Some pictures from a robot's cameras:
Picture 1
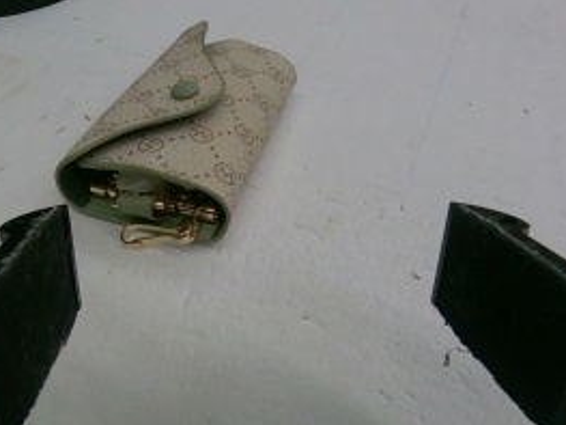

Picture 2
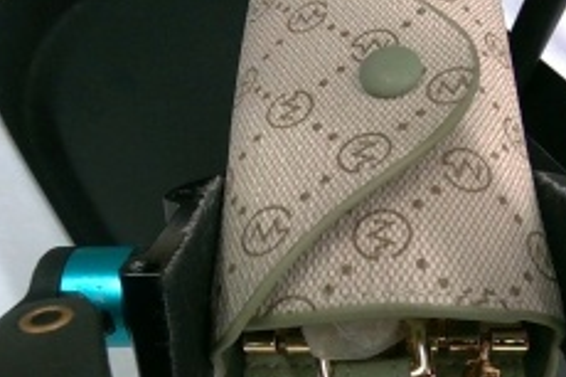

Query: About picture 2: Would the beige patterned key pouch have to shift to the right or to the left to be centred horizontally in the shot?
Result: left
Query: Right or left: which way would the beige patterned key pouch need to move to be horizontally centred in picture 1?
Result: right
